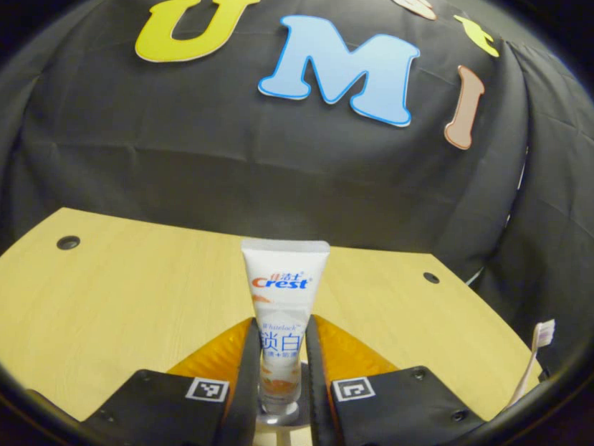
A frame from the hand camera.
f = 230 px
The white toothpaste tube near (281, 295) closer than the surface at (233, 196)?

Yes

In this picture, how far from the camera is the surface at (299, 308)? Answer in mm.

101 mm

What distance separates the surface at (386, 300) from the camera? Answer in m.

0.426 m

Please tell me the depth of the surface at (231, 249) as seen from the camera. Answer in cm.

46.8 cm

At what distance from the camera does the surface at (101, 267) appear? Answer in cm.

27.9 cm

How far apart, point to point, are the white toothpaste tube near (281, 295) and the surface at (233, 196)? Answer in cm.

44.4 cm

